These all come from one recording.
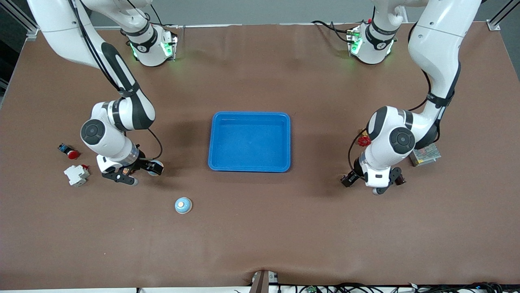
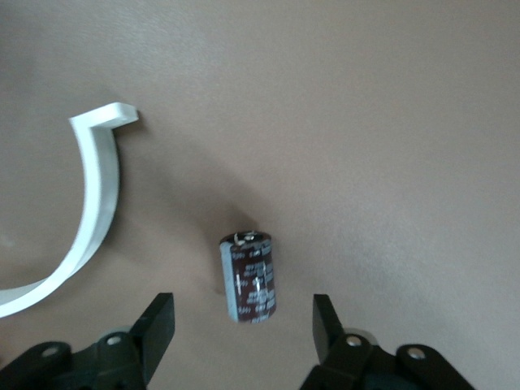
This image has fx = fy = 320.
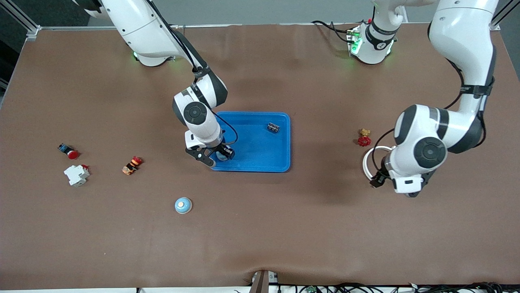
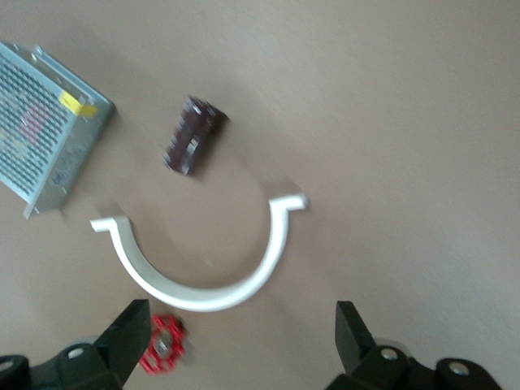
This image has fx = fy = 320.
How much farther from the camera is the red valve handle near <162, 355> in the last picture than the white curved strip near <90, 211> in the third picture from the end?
12 centimetres
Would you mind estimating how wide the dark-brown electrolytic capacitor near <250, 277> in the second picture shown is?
3 centimetres
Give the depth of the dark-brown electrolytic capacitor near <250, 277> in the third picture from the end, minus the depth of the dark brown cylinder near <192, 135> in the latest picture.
-8 centimetres
